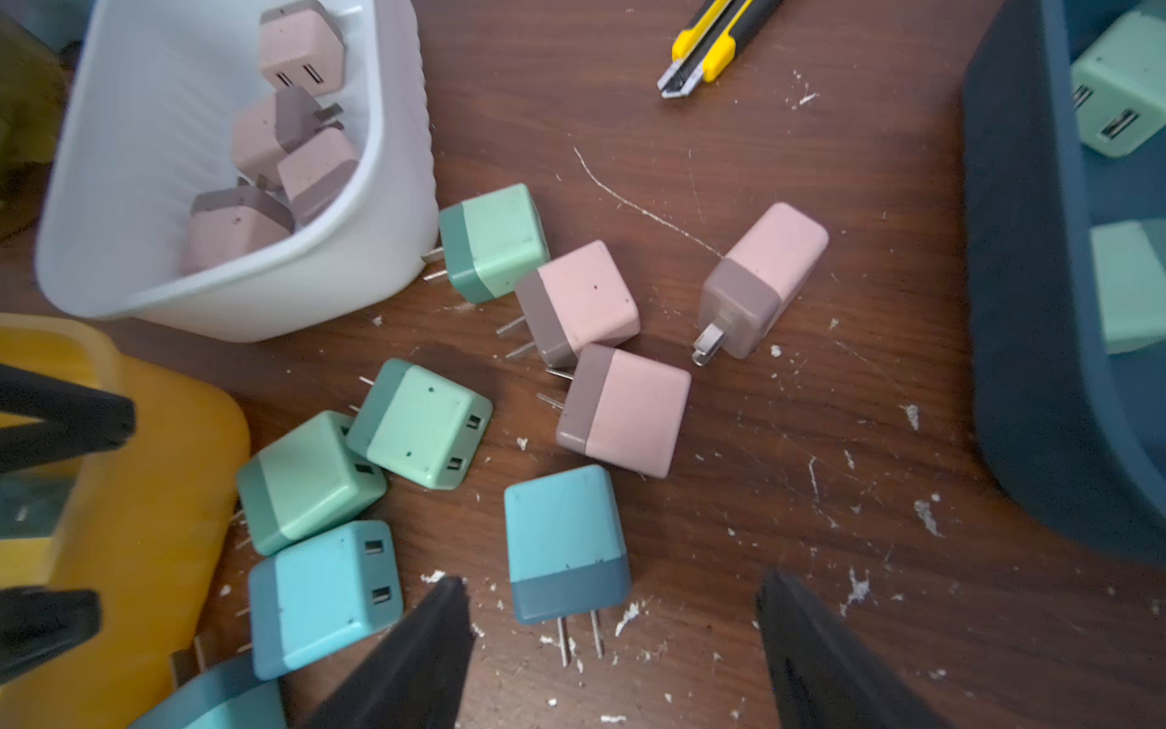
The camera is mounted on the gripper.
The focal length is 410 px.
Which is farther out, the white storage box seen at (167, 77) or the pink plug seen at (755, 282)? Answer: It would be the white storage box.
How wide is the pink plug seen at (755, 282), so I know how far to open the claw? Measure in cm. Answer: My estimate is 3.1 centimetres.
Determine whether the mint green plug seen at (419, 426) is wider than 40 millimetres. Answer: yes
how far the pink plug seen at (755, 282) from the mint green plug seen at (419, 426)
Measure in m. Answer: roughly 0.152 metres
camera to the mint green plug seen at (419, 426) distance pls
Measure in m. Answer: Roughly 0.178 metres.
